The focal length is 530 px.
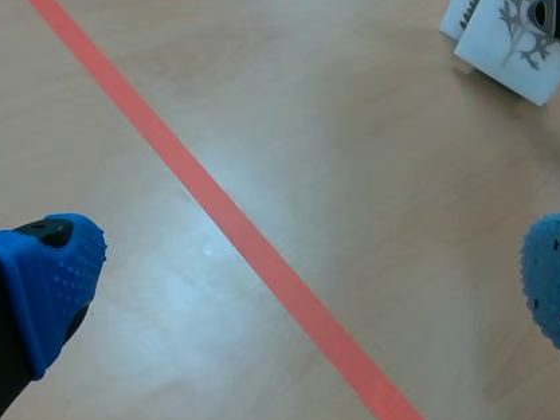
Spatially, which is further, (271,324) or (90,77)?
(90,77)

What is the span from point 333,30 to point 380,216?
19.2cm

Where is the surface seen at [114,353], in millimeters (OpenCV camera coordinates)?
(-85, 74, 268)

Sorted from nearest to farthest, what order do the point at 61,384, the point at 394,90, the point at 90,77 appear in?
1. the point at 61,384
2. the point at 90,77
3. the point at 394,90

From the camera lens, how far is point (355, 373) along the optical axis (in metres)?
0.282

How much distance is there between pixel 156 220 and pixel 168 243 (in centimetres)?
1.8

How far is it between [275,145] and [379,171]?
0.074 metres

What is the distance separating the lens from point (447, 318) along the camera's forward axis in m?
0.309

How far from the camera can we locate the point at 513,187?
37.9 cm

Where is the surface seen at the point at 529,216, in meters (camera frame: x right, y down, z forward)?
(0.172, 0.005, 0.365)

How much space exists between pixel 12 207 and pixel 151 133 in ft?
0.326

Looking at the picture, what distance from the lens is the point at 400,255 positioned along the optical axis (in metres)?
0.330

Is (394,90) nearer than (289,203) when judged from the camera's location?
No

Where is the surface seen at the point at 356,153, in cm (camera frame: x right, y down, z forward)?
(5.4, -4.0, 37.4)

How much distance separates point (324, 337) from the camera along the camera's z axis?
0.954 feet

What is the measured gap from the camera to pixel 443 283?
32.2cm

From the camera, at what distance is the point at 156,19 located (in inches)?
16.81

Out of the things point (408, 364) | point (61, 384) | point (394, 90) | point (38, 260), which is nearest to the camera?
point (38, 260)

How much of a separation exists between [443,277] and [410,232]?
0.035 metres

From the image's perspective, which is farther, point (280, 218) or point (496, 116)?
point (496, 116)

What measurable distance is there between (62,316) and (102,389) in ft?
0.600

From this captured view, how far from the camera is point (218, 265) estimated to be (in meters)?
0.307

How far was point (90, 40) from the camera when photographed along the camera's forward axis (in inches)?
15.82
